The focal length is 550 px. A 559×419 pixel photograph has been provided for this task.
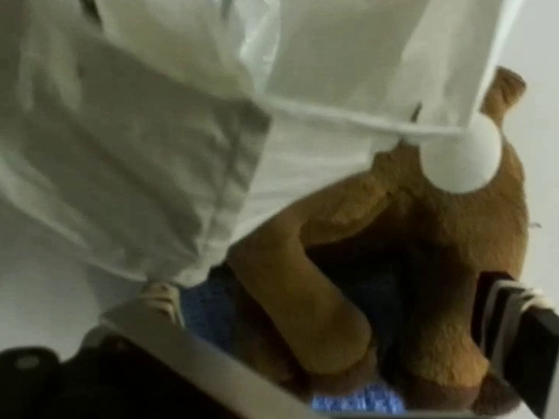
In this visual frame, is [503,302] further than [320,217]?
No

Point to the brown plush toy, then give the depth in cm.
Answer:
(473, 231), 16.5 cm

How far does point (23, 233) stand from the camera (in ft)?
0.906

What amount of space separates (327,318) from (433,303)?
0.033m

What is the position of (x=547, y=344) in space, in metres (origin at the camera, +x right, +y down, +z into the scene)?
(0.054, 0.027, 0.118)

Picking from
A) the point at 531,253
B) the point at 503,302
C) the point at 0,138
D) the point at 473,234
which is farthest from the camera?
the point at 531,253

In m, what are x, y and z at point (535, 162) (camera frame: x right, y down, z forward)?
(0.086, -0.016, 0.198)

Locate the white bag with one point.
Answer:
(39,88)

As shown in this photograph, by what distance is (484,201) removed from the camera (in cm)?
16.4

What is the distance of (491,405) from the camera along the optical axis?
0.186 meters

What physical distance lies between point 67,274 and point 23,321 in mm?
50

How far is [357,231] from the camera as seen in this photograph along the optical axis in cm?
17.5

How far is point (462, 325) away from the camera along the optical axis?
176 mm

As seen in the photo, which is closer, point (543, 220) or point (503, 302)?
point (503, 302)

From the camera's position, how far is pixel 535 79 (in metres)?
0.190

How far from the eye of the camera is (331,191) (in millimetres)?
164

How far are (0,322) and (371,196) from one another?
0.243 metres

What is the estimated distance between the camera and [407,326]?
0.187 m

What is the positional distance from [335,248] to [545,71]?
0.088m
